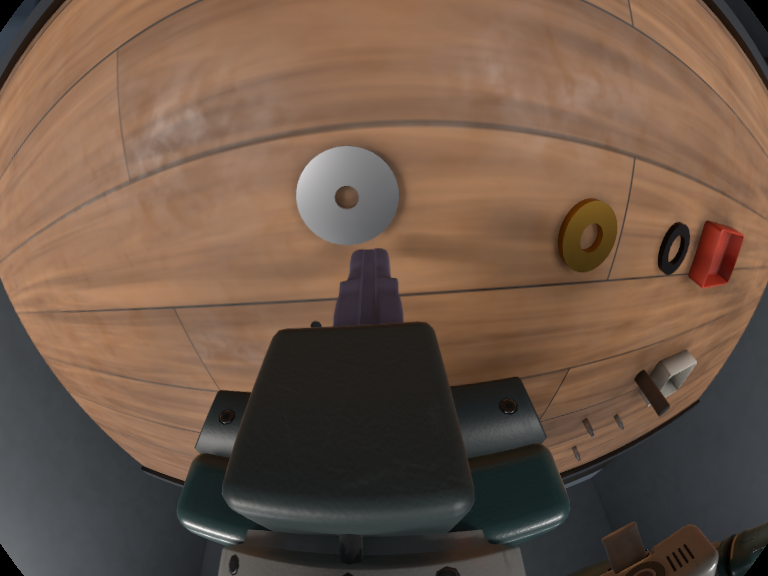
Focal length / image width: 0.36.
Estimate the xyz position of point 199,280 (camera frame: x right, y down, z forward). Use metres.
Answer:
(-0.164, -0.007, 0.209)

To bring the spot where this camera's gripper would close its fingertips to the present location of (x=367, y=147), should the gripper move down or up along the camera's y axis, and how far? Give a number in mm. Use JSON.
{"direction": "up", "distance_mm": 75}

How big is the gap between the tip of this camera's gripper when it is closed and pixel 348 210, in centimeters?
4.0

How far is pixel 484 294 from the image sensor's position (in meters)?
0.23

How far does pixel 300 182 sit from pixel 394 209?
0.07 m

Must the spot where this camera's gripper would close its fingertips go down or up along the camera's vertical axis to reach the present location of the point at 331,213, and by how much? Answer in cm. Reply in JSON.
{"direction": "up", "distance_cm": 3.4}

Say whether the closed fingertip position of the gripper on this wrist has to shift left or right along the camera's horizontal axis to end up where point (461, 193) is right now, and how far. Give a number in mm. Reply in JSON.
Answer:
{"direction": "right", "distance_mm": 62}

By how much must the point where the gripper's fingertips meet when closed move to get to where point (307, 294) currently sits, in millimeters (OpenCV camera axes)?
(-54, 21, 53)

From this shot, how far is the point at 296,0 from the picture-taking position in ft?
0.34

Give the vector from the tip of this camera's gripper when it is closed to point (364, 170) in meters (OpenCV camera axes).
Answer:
(-0.004, -0.058, -0.003)

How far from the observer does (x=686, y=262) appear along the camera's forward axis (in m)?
0.21

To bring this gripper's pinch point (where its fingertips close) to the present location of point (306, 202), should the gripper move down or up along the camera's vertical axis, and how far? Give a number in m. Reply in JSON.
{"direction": "up", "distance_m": 0.041}

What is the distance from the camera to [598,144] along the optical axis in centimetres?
15.6

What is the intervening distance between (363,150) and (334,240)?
6.5cm

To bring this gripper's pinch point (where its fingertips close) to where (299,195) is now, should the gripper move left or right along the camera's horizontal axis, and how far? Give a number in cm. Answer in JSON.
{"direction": "left", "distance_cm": 4.8}

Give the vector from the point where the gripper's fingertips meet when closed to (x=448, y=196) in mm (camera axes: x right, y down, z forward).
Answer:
(53, -48, 15)

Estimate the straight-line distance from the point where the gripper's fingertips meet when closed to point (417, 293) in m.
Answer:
0.07

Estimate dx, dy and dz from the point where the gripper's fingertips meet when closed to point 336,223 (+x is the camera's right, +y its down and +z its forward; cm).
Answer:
(-2.4, -2.8, 1.5)

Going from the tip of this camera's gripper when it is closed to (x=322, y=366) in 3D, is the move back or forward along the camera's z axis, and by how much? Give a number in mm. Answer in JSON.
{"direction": "back", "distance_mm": 126}

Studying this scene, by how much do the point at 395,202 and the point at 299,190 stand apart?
0.06 metres
